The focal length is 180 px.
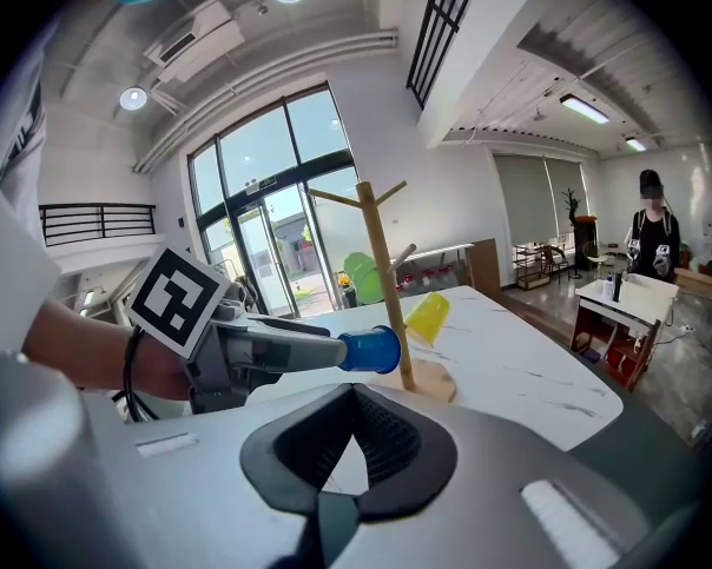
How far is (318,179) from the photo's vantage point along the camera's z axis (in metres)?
2.962

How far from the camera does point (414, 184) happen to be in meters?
2.625

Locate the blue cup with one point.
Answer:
[373,351]

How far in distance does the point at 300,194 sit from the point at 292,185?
0.230 meters

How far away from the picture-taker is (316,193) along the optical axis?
205mm

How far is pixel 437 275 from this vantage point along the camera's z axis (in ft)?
7.636

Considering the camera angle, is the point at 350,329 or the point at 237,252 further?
the point at 237,252

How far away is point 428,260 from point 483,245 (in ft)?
3.993

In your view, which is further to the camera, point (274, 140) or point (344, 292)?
point (274, 140)

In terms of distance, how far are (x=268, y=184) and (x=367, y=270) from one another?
3.684 metres

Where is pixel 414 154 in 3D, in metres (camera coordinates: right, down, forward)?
(0.948, -2.126, 2.509)

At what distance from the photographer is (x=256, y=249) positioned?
3.319 m

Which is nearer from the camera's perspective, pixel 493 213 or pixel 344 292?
pixel 344 292

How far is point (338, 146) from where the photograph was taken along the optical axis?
9.050 ft

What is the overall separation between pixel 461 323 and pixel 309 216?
3.176 meters

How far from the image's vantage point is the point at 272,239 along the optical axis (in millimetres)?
3250

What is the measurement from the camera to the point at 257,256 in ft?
10.979

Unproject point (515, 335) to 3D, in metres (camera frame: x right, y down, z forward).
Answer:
(0.369, 0.111, 0.321)
